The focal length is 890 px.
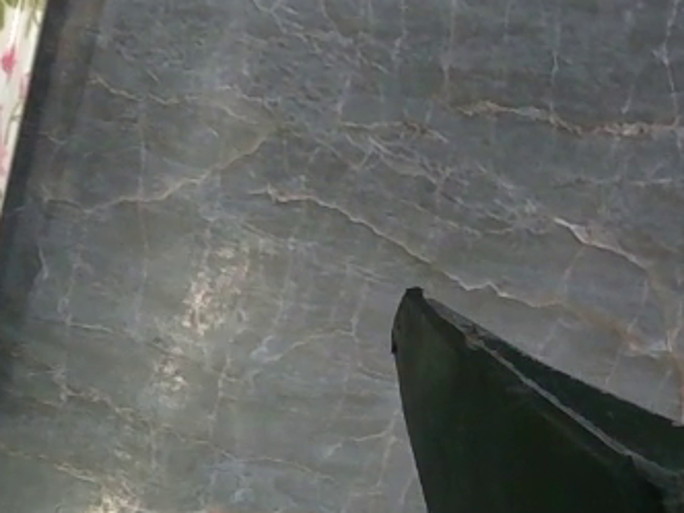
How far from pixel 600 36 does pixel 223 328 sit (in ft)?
0.369

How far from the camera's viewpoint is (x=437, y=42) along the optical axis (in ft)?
0.671

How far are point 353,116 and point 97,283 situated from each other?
8.0 centimetres

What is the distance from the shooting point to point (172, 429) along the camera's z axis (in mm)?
246

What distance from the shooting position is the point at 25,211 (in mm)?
224

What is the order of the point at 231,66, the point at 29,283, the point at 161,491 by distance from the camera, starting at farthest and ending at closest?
the point at 161,491
the point at 29,283
the point at 231,66

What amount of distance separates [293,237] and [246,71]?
0.043 metres

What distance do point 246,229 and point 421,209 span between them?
4.3cm

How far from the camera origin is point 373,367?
23.5 centimetres

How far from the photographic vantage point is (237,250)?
225 millimetres

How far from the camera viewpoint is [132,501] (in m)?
0.256

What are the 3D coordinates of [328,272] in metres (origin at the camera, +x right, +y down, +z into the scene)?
(-0.004, 0.004, 0.226)

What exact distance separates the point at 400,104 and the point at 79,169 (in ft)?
0.266

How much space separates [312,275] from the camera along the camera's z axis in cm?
22.7

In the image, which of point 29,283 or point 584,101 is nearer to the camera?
point 584,101

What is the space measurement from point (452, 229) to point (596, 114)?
4.0cm

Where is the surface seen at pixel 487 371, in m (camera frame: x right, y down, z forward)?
(0.017, 0.014, 0.113)

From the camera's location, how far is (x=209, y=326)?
0.233 metres

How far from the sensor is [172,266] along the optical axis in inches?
8.96

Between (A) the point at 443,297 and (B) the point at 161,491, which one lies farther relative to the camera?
(B) the point at 161,491

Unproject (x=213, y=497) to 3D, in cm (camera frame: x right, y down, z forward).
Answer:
(-3.7, 6.8, 25.3)

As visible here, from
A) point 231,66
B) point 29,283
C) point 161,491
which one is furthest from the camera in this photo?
point 161,491
